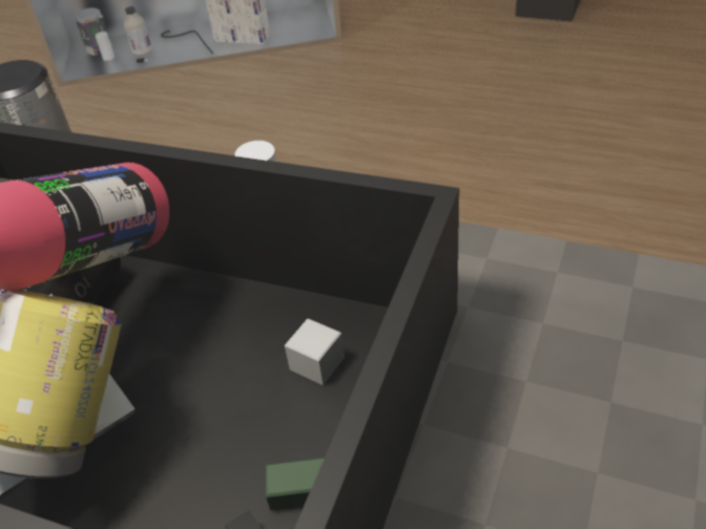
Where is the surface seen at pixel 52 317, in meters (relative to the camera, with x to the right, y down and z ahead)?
(-0.168, 0.030, 0.424)

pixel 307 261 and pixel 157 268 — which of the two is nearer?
pixel 307 261

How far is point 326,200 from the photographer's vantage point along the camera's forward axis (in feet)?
1.775

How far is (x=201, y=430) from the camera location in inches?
20.75

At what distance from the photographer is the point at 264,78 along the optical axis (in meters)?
2.266

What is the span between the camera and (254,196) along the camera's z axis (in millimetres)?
562

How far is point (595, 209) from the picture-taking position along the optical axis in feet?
5.643

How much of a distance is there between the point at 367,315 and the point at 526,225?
1.176 meters

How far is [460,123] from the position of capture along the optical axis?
6.591 ft

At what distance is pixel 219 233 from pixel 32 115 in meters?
0.218

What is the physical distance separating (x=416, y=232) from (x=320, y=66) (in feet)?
6.067

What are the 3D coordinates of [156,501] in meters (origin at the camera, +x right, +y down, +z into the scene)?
(-0.127, 0.152, 0.490)

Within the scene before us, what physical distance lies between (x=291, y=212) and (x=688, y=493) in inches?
12.53

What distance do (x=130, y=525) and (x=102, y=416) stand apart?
7.4 centimetres

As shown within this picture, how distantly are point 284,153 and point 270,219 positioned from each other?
4.693 ft

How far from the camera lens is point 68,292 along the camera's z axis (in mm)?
574

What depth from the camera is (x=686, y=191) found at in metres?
1.738

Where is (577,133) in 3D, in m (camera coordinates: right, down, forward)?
(0.560, -0.327, 1.932)

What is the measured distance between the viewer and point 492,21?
7.866ft
